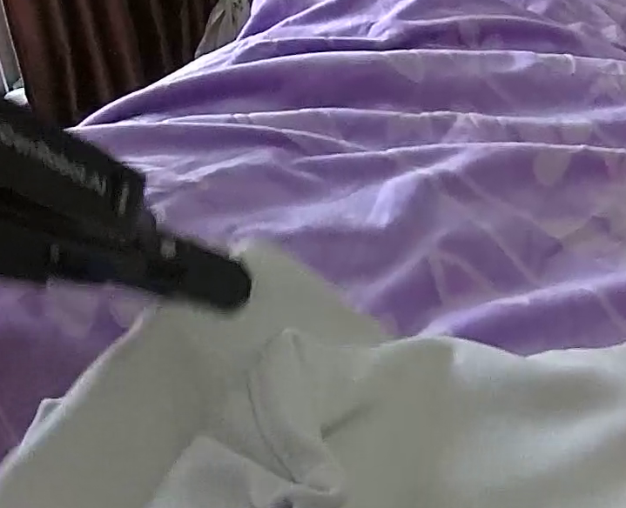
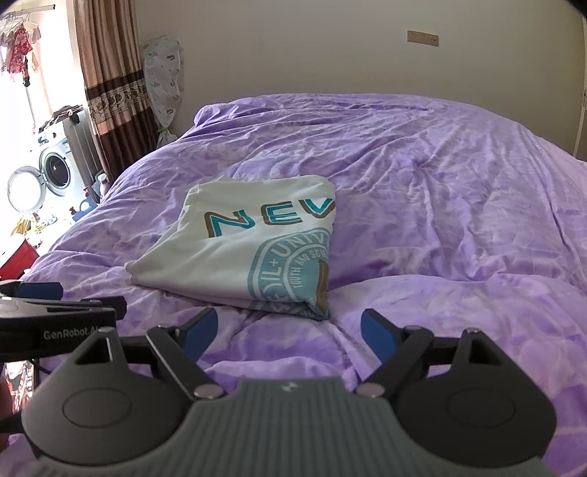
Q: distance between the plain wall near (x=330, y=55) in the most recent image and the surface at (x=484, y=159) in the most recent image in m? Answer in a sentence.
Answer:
My estimate is 1.511 m.
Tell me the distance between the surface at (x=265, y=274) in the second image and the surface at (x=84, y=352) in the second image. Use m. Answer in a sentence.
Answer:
I'd say 0.229 m.
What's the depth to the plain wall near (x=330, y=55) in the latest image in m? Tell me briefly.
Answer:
1.567 m.
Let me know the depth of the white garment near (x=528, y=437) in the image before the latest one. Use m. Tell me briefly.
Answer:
Estimated at 0.165 m.
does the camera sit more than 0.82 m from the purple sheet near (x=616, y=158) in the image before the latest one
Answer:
no
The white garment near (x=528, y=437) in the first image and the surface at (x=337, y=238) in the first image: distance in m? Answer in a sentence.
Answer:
It comes to 0.154 m.
